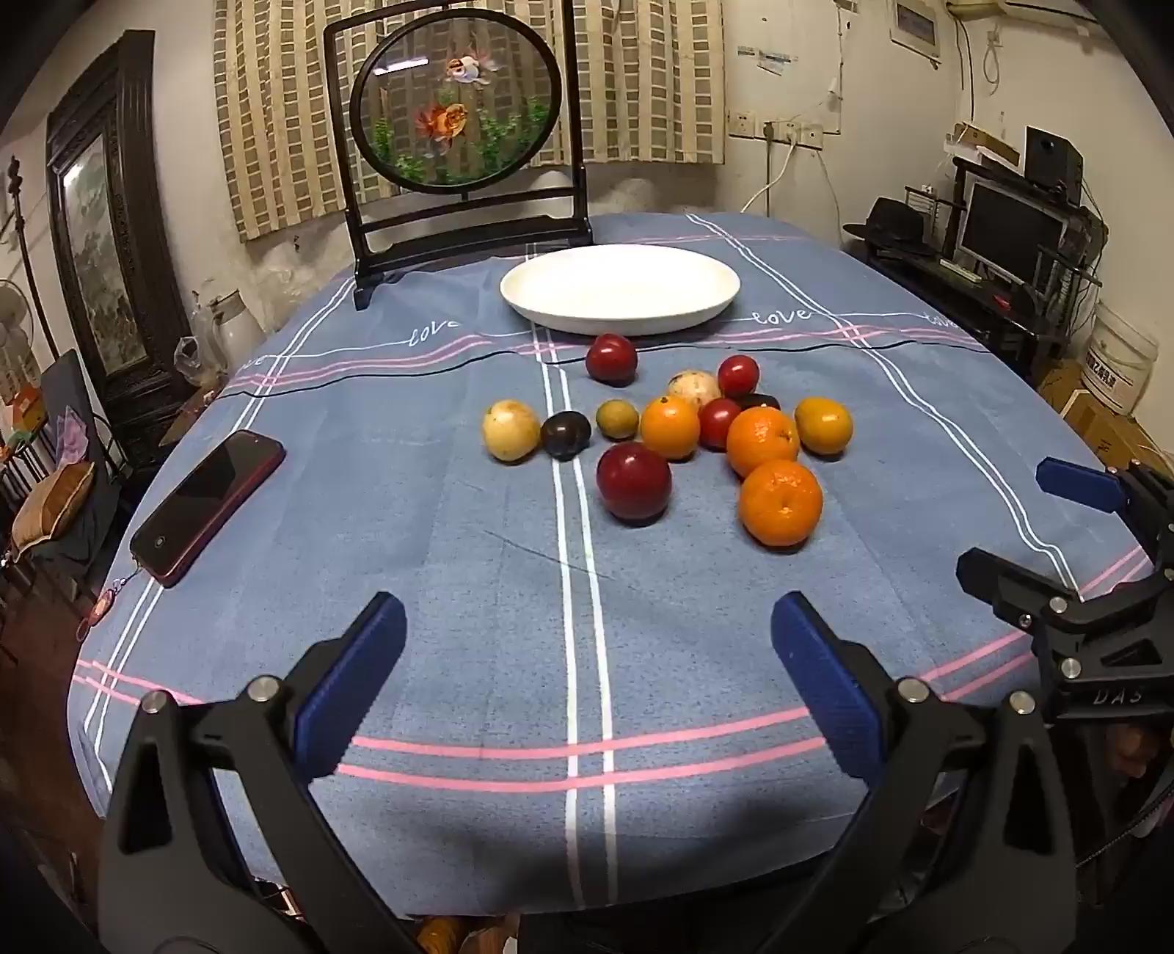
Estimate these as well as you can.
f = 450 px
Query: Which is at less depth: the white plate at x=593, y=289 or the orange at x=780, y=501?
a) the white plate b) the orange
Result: b
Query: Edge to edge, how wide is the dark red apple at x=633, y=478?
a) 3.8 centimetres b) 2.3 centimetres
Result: a
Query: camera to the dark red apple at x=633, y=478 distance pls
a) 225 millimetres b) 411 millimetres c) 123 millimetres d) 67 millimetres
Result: a
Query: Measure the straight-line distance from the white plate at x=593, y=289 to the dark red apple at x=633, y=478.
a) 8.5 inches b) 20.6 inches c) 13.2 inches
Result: c
